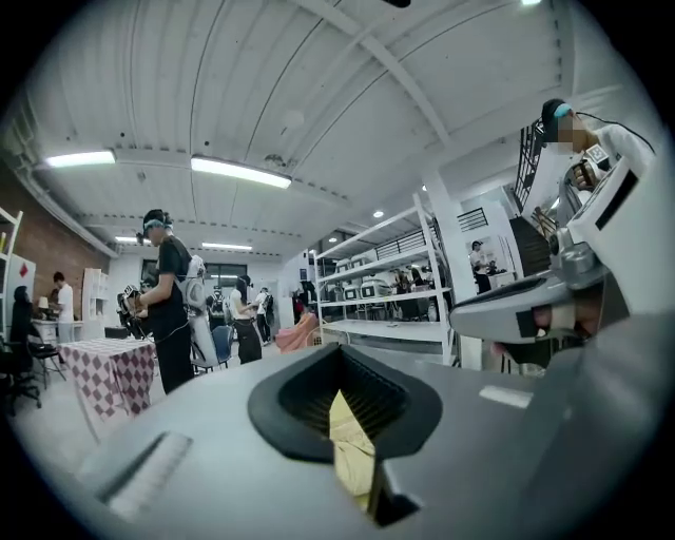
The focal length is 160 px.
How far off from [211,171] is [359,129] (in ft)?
5.913

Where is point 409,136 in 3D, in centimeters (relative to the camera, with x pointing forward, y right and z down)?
(166.4, 98.6, -174.7)

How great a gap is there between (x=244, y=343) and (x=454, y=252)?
10.666ft

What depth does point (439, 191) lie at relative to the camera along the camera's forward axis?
1.766 metres

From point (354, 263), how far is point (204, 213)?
3170 mm

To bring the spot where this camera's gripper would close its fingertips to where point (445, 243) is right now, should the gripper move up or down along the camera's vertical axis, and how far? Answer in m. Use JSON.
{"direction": "up", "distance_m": 0.336}

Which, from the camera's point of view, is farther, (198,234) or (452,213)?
(198,234)

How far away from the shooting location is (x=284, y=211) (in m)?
3.153

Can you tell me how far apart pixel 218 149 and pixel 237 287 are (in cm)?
204.7

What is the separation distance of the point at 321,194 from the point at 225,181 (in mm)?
1605

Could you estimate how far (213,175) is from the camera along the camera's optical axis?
72.89 inches

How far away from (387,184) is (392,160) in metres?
0.410

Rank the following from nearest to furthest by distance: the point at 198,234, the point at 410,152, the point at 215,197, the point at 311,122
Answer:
the point at 311,122 < the point at 410,152 < the point at 215,197 < the point at 198,234

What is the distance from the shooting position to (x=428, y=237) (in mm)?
1400

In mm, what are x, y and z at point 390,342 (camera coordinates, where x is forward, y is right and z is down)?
(2471, 926, 1290)

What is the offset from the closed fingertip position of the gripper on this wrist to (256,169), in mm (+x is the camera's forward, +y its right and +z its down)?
(1457, -931, -1188)

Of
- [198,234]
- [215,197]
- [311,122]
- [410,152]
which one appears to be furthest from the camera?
[198,234]

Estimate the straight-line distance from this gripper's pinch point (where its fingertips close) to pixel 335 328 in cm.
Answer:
247.2

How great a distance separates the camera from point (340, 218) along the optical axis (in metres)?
3.424

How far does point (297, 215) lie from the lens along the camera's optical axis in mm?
3396

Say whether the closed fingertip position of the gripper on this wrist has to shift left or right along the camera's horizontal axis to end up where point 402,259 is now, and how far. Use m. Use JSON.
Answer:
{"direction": "right", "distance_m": 0.776}

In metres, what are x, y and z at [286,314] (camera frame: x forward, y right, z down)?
(5.303, -1.747, 1.697)

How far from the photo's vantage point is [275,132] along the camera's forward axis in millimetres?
1462

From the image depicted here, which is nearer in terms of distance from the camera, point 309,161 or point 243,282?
point 309,161

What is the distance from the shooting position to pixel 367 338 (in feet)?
9.543

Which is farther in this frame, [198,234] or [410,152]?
[198,234]

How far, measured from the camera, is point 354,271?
2.196 metres
